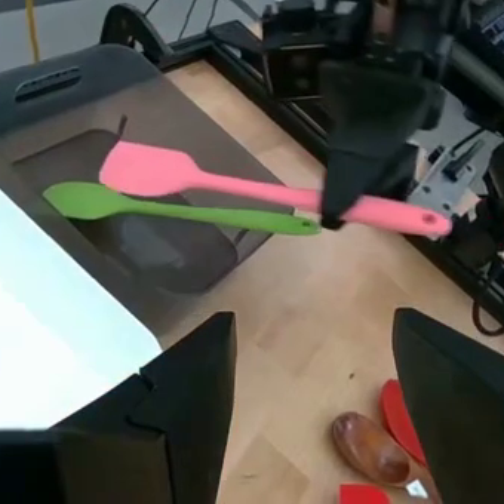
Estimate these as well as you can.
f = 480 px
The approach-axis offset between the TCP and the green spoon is 0.232 m.
